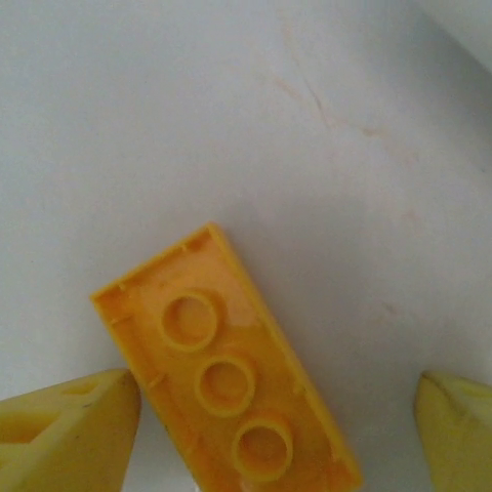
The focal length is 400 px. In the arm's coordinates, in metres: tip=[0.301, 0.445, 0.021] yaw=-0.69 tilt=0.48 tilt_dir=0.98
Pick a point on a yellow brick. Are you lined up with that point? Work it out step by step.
Yellow brick: at (229, 359)
Spot straight below the gripper: (278, 390)
Error right in the picture ≈ -0.010 m
Error up in the picture ≈ 0.010 m
Picture right, in the arm's axes = (cos(yaw), sin(yaw)) = (cos(-0.69), sin(-0.69)) = (0.771, -0.637)
Picture up, in the arm's axes = (-sin(yaw), cos(yaw)) = (0.637, 0.771)
Move = error right * picture right + error up * picture up = -0.010 * (0.771, -0.637) + 0.010 * (0.637, 0.771) = (-0.001, 0.014) m
Target = tip + move = (0.301, 0.445) + (-0.001, 0.014) = (0.300, 0.459) m
Distance to move = sqrt((-0.001)^2 + 0.014^2) = 0.014 m
Lined up (within 0.02 m)? 0.014 < 0.02, so yes
